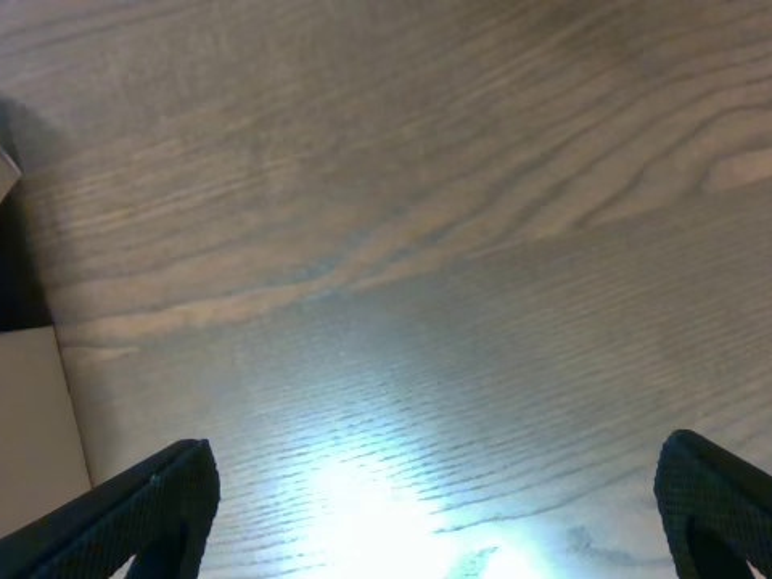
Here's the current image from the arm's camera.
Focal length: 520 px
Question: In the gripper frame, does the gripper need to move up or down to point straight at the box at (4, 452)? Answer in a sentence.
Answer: In the gripper frame, the vertical direction toward the box at (4, 452) is down.

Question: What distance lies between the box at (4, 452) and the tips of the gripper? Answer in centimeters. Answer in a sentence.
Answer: The box at (4, 452) lies roughly 30.3 centimeters from the fingertips.

